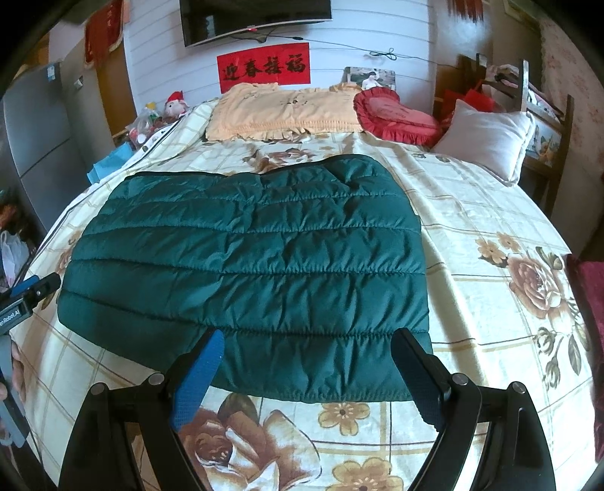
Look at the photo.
farther of the spot at pixel (347, 167) and the spot at pixel (116, 297): the spot at pixel (347, 167)
nearer item, the spot at pixel (263, 75) vs the spot at pixel (219, 342): the spot at pixel (219, 342)
deeper object, the spot at pixel (132, 128) vs the spot at pixel (262, 453): the spot at pixel (132, 128)
the spot at pixel (353, 113) distance from viewpoint: 75.9 cm
measured distance the spot at pixel (116, 297) to the spot at pixel (263, 75): 123.8 cm
